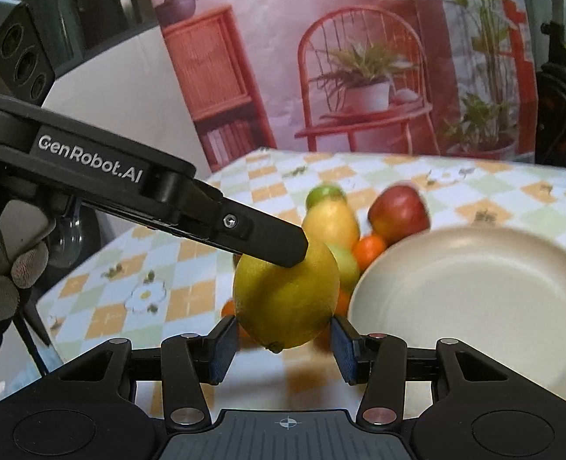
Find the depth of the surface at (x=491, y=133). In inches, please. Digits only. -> 38.2
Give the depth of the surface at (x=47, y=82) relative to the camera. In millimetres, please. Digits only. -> 125
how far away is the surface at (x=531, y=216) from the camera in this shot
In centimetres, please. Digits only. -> 28.7
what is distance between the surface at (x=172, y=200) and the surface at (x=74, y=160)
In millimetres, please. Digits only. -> 27
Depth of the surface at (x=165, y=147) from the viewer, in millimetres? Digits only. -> 1191
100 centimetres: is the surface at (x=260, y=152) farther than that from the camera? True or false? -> False
